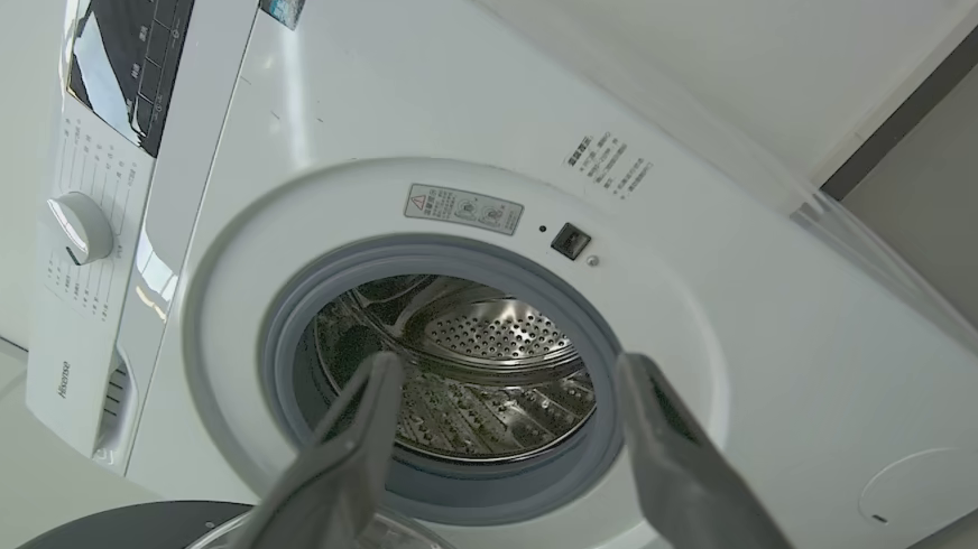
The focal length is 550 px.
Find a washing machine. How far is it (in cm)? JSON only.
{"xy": [370, 170], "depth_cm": 39.0}
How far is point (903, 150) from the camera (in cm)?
84.6
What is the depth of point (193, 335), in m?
0.50
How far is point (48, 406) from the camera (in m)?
0.58
